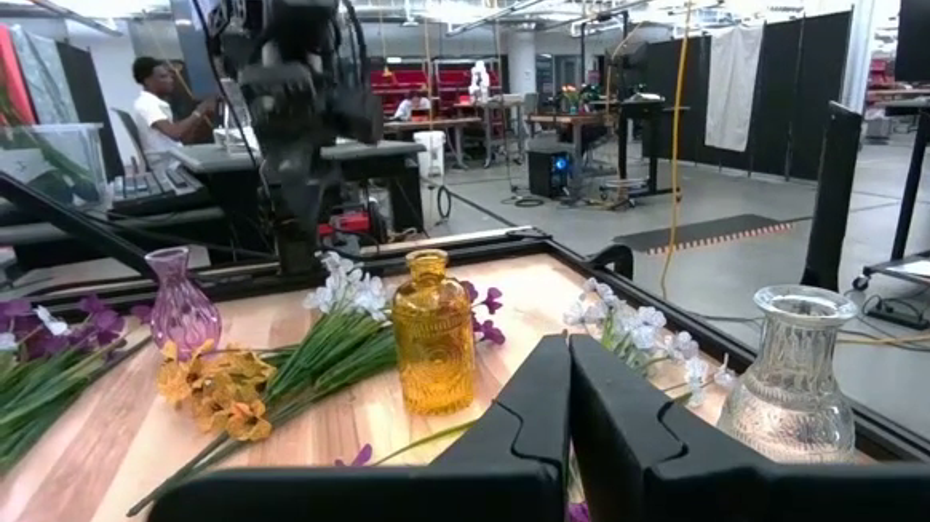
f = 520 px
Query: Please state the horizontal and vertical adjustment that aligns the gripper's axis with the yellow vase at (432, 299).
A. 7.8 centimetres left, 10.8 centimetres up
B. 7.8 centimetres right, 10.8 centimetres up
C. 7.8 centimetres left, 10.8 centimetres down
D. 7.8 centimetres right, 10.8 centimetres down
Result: C. 7.8 centimetres left, 10.8 centimetres down
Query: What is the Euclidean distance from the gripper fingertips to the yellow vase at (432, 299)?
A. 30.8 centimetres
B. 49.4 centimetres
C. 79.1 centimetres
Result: A. 30.8 centimetres
